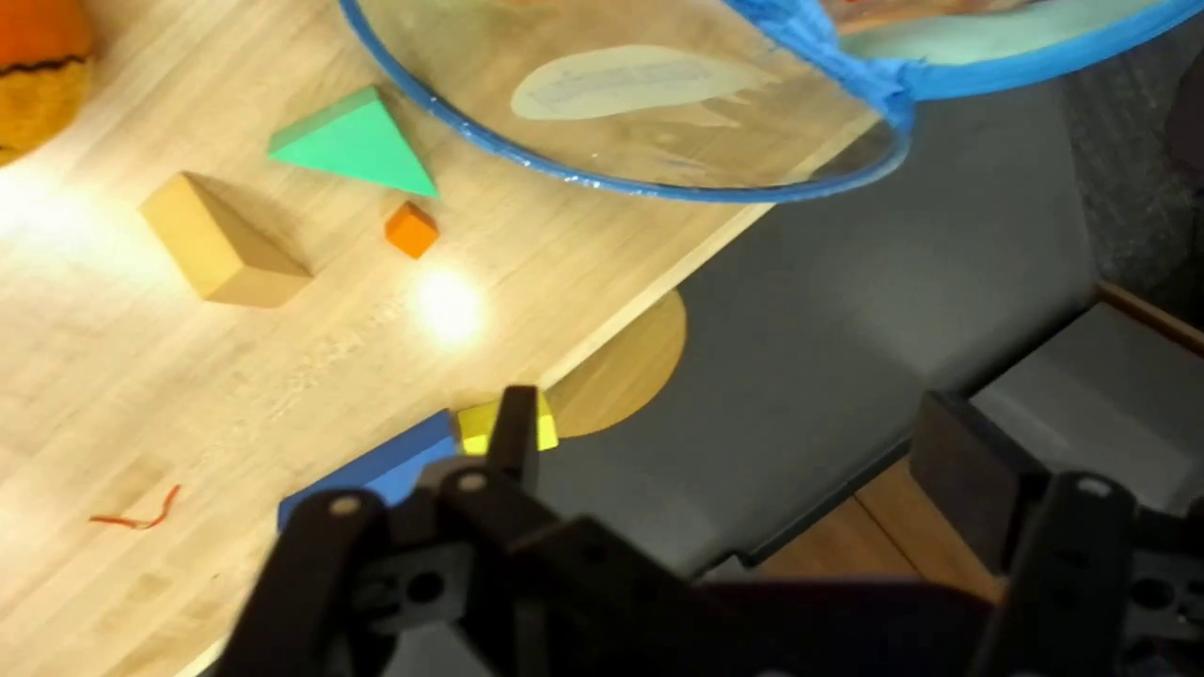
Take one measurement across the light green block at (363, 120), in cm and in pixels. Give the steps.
Actual size ≈ 5.6 cm
Edge pixels: (350, 178), (372, 88)
Size in pixels = √((372 − 350)² + (178 − 88)²) = 93 px
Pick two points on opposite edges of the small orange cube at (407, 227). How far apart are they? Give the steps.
Actual size ≈ 3.3 cm
Edge pixels: (391, 215), (430, 246)
Size in pixels = √((430 − 391)² + (246 − 215)²) = 50 px
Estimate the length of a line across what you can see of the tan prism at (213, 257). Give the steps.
Actual size ≈ 5.3 cm
Edge pixels: (191, 285), (245, 220)
Size in pixels = √((245 − 191)² + (285 − 220)²) = 85 px
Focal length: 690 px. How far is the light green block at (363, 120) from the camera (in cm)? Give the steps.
Distance = focal length × actual size / size in pixels = 690 × 5.6 / 93 = 41.5 cm
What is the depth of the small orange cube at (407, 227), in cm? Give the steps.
Distance = focal length × actual size / size in pixels = 690 × 3.3 / 50 = 45.5 cm
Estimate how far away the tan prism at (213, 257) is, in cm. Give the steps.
Distance = focal length × actual size / size in pixels = 690 × 5.3 / 85 = 43.0 cm
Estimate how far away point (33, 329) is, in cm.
44.5
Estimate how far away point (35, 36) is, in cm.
31.5
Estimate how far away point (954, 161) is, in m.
2.03
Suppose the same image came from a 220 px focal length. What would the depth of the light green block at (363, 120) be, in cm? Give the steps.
Distance = focal length × actual size / size in pixels = 220 × 5.6 / 93 = 13.2 cm
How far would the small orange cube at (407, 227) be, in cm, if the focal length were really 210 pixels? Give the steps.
Distance = focal length × actual size / size in pixels = 210 × 3.3 / 50 = 13.9 cm
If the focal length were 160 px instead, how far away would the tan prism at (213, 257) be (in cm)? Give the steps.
Distance = focal length × actual size / size in pixels = 160 × 5.3 / 85 = 10.0 cm
